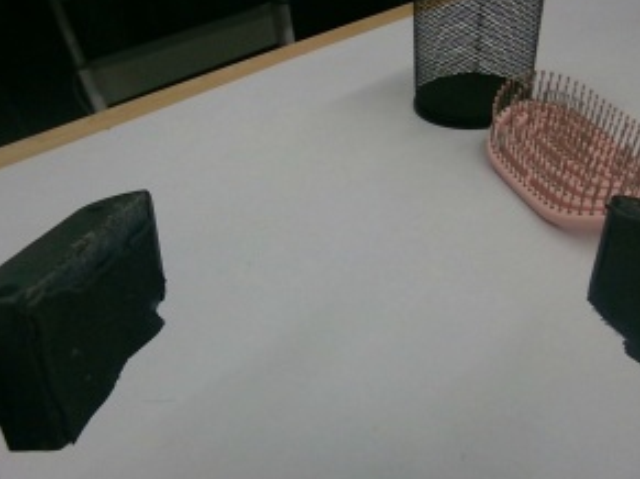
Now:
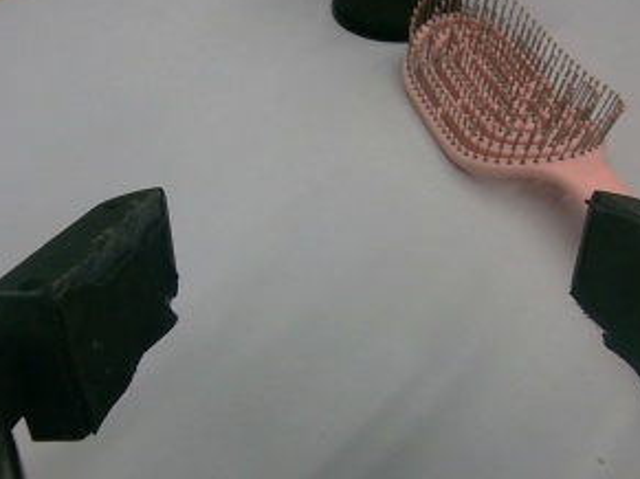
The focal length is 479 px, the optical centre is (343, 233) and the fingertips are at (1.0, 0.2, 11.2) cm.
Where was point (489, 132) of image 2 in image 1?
[578, 190]
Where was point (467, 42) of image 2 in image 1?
[544, 121]
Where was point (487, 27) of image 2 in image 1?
[561, 107]
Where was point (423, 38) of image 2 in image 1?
[504, 121]
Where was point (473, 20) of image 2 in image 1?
[547, 104]
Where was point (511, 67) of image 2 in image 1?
[588, 136]
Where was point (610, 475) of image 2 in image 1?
out of view
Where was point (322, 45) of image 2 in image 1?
[408, 135]
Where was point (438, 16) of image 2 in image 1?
[516, 102]
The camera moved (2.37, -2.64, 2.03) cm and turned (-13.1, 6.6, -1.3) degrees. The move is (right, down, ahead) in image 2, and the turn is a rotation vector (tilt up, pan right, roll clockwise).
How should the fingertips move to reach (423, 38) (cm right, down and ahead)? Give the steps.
Same point in image 1: (504, 121)
Lens distortion: small
With the camera's turn undone = (504, 121) rotated by (13.1, -6.6, 1.3) degrees = (459, 6)
Disparity in x = 459 − 423 = 36 px
Pixels from centre = 459 − 343 = 116 px
Depth = (focal length × move right − pixels from centre × move ahead) / disparity = (479 × 2.37 − 116 × 2.03) / 36 = (1135.23 − 235.48) / 36 = 899.75 / 36 = 25.0 cm
Right of the camera = (x − centre x) × depth / focal length = (423 − 343) × 25.0 / 479 = 4.2 cm
Down from the camera = (y − centre y) × depth / focal length = (38 − 233) × 25.0 / 479 = -10.2 cm
Offset = (right, down, depth) − fingertips = (4.2, -10.2, 25.0) − (1.0, 0.2, 11.2) = (3.2, -10.4, 13.8) cm
If I closed now, would that point be between the fingertips? no
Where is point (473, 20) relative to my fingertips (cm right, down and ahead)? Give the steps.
Same point in image 1: (547, 104)
Lens distortion: small
With the camera's turn undone = (547, 104) rotated by (13.1, -6.6, 1.3) degrees = (504, -10)
Disparity in x = 504 − 473 = 31 px
Pixels from centre = 504 − 343 = 161 px
Depth = (focal length × move right − pixels from centre × move ahead) / disparity = (479 × 2.37 − 161 × 2.03) / 31 = (1135.23 − 326.83) / 31 = 808.4 / 31 = 26.1 cm
Right of the camera = (x − centre x) × depth / focal length = (473 − 343) × 26.1 / 479 = 7.1 cm
Down from the camera = (y − centre y) × depth / focal length = (20 − 233) × 26.1 / 479 = -11.6 cm
Offset = (right, down, depth) − fingertips = (7.1, -11.6, 26.1) − (1.0, 0.2, 11.2) = (6.1, -11.8, 14.9) cm
If I closed now, would that point be between the fingertips? no
